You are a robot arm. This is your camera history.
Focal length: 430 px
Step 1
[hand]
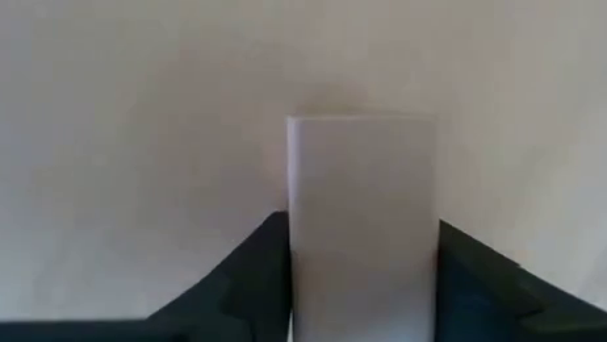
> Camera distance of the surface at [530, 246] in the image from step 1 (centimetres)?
13.1 cm
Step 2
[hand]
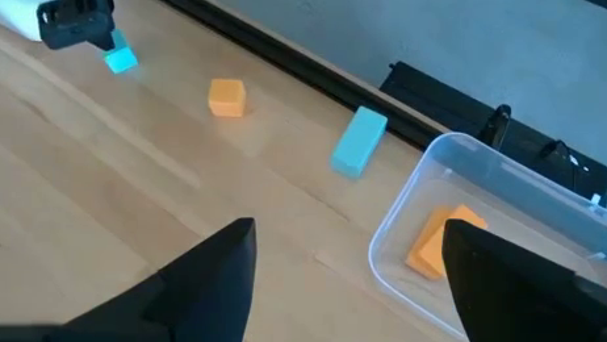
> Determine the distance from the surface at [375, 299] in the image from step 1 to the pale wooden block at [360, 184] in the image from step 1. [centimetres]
2.4 cm
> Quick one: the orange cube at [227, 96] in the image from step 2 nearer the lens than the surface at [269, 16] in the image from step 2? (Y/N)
Y
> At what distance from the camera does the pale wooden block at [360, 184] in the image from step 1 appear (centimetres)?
8.3 cm
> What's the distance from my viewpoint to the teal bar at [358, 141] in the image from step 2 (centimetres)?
41.0 cm
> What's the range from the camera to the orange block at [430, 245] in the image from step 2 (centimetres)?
36.9 cm
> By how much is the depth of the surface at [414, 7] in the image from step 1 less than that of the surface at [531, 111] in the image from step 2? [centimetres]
128.2 cm
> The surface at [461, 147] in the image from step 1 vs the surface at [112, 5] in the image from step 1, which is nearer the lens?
the surface at [112, 5] in the image from step 1
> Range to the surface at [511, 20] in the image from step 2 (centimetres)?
151.9 cm
